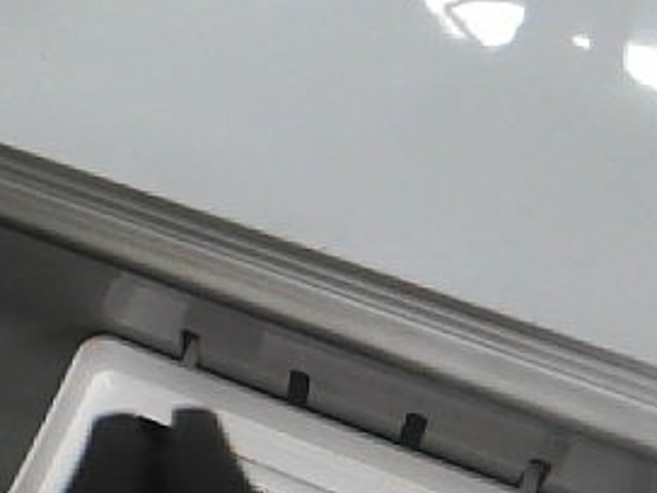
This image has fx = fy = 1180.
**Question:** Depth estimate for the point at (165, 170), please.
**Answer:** 0.282 m.

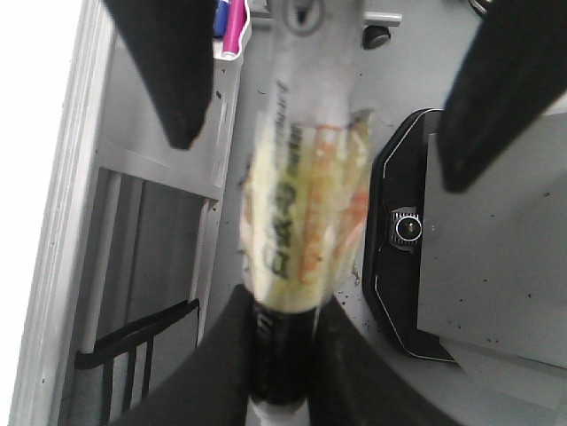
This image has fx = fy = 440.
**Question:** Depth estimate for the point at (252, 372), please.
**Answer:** 0.094 m.

